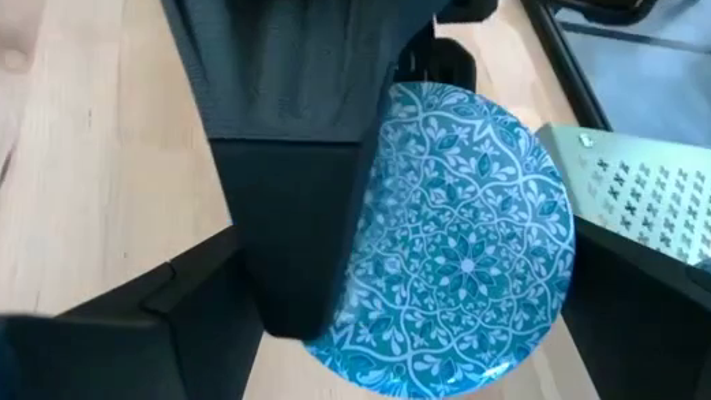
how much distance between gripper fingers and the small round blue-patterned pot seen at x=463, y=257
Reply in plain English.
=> The gap between the jaw tips and the small round blue-patterned pot seen at x=463, y=257 is about 2.7 centimeters.
